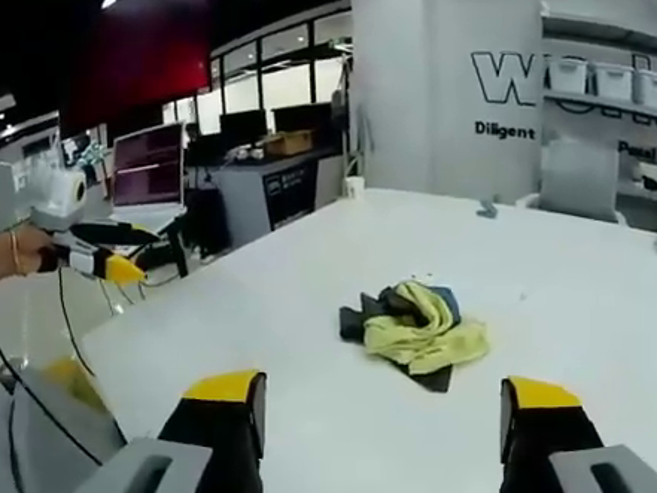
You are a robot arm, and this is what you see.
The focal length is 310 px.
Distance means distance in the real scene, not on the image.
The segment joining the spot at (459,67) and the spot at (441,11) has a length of sixty-one centimetres.
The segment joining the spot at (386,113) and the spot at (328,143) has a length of sixty-two centimetres.
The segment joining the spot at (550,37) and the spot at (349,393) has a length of two hundred eighty-five centimetres.
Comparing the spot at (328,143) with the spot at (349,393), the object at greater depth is the spot at (328,143).
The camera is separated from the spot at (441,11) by two hundred eighteen centimetres.
